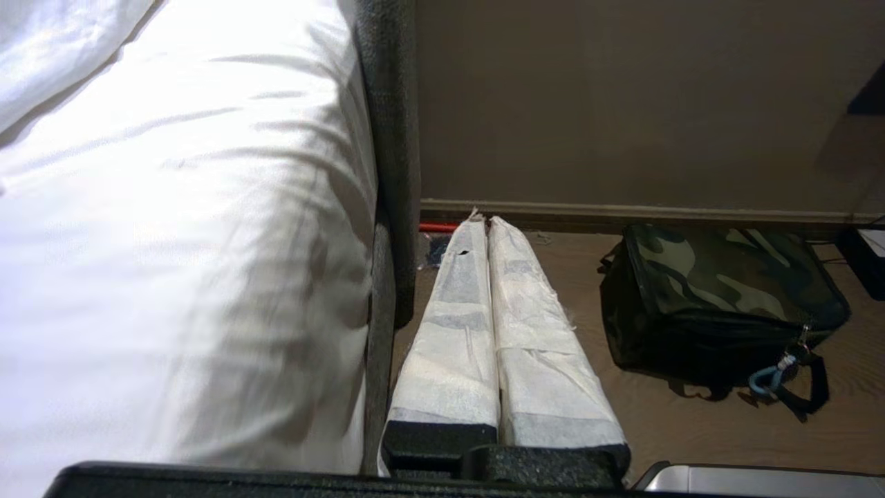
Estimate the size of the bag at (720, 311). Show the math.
True span ≈ 27.1 cm
Edge pixels: (705, 385), (737, 230)
Span in pixels = √((737 - 705)² + (385 - 230)²) = 158 px
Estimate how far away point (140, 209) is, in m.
0.233
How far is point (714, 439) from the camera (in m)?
0.723
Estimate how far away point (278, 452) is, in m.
0.227
